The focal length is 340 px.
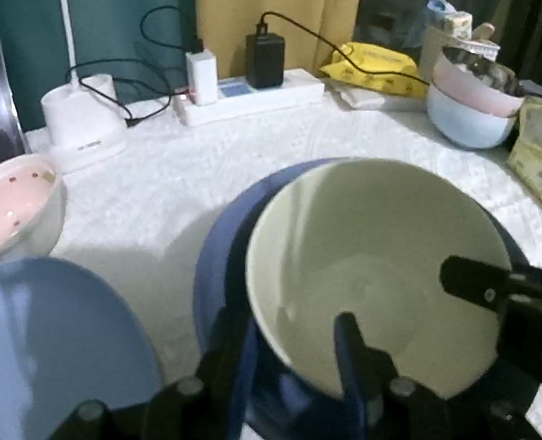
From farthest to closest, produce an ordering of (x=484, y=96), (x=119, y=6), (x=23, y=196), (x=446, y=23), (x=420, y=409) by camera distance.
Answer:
(x=446, y=23) > (x=119, y=6) > (x=484, y=96) > (x=23, y=196) > (x=420, y=409)

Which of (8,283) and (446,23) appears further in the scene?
(446,23)

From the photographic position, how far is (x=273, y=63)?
38.2cm

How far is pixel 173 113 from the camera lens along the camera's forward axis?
40.6 cm

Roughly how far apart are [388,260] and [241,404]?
0.445 feet

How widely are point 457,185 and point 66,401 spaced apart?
385 millimetres

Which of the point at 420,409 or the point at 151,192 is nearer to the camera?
the point at 420,409

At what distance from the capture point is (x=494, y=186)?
0.31 metres

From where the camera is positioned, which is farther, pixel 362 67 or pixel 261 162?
pixel 362 67

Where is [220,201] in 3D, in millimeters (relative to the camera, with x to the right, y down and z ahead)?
(-44, -16, 289)

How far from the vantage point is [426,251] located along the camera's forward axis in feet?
0.57

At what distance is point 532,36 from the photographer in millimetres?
684

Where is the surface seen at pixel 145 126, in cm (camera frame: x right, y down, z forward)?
(-15.5, -11.7, 38.6)

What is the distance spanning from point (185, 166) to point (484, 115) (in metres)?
0.32

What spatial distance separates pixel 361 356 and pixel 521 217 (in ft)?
1.00

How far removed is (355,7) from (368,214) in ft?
1.24

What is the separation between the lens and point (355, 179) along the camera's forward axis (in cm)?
17.3

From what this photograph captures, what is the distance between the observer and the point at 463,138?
34.0 cm

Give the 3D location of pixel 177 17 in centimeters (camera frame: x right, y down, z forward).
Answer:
(-12.8, -27.2, 38.0)

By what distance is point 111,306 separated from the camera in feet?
0.58

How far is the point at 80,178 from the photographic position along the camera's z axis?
31.3 cm

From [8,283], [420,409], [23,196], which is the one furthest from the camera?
[23,196]

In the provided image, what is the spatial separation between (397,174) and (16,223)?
1.072 ft
